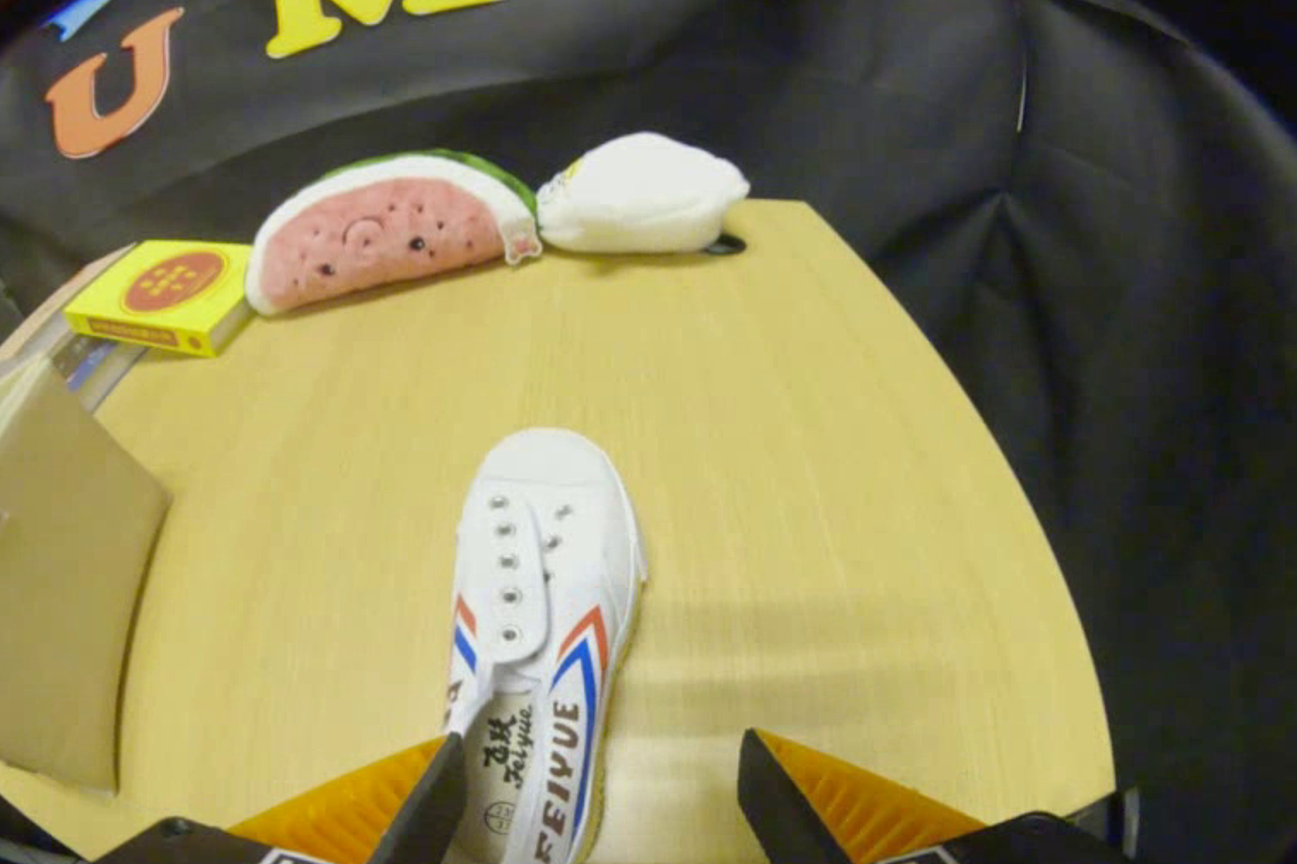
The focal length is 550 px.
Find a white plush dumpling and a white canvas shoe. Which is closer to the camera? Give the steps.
White plush dumpling: at (641, 198), depth ≈ 39.5 cm
White canvas shoe: at (550, 554), depth ≈ 22.3 cm
Depths: 22.3 < 39.5
Closer: white canvas shoe
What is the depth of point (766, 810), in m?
0.116
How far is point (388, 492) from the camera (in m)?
0.308
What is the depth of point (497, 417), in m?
0.342
